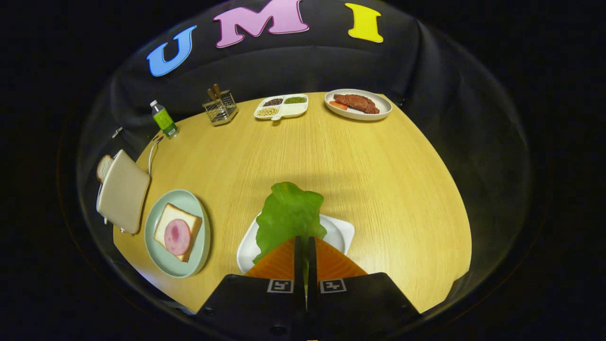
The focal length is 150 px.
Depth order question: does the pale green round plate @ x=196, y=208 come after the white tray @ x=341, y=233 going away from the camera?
yes
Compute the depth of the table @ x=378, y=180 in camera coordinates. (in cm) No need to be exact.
Roughly 26 centimetres from the viewpoint.
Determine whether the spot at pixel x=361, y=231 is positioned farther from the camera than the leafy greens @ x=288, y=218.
yes
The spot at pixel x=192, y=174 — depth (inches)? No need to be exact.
12 inches, roughly.
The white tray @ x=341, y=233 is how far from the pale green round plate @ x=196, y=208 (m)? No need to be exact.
The distance is about 0.26 metres.
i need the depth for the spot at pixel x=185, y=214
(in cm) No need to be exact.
I'd estimate 22 centimetres.
